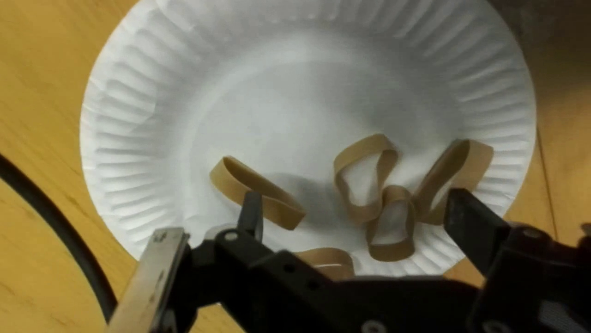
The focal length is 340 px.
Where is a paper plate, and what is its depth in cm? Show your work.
Pixel: (261, 81)
Edges: (80, 137), (534, 137)
Span in the image = 534 - 80 = 454 px
Physical span ≈ 22.1 cm
Distance from the camera = focal length * physical span / span in the image = 340 * 22.1 / 454 = 16.6 cm
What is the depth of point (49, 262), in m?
0.231
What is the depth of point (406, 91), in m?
0.163
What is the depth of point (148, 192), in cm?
19.3
